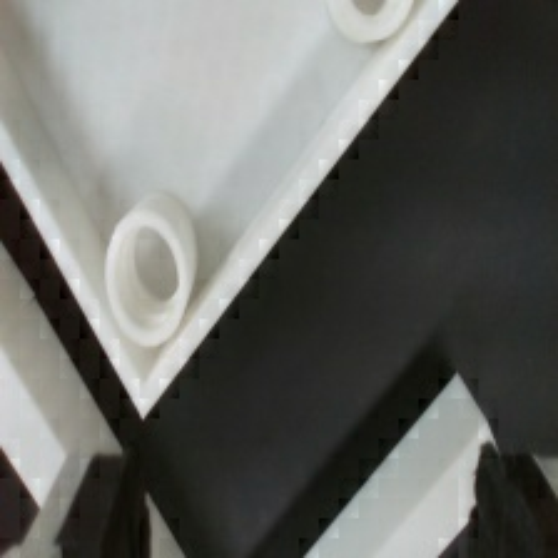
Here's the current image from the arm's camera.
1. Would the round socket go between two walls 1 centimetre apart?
No.
